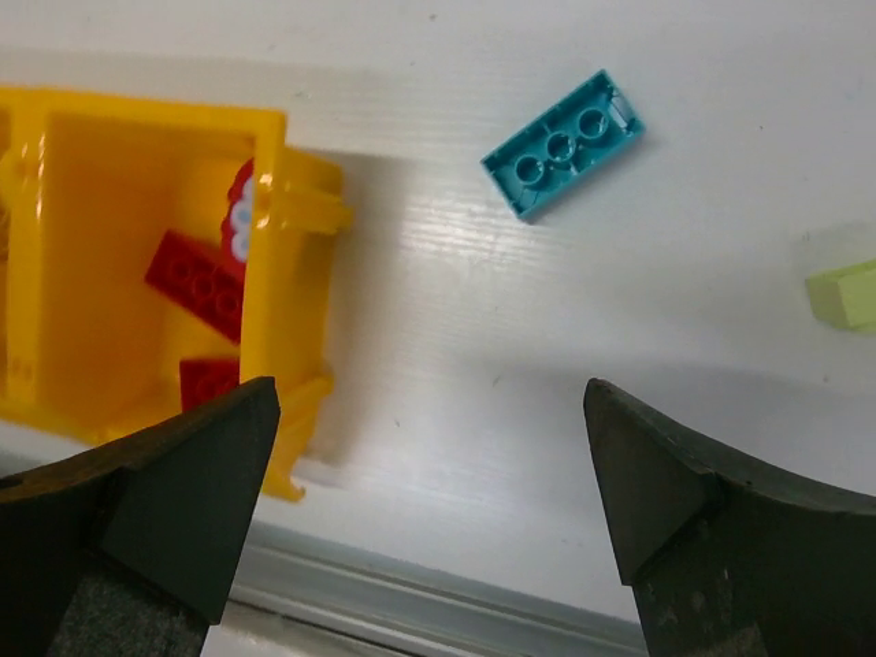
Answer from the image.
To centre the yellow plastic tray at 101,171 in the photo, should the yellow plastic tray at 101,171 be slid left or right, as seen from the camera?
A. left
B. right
B.
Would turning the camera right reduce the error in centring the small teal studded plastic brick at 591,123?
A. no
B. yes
B.
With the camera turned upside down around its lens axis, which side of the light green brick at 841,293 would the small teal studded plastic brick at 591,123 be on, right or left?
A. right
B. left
A.
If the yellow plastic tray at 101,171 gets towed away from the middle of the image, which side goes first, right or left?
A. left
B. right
A.
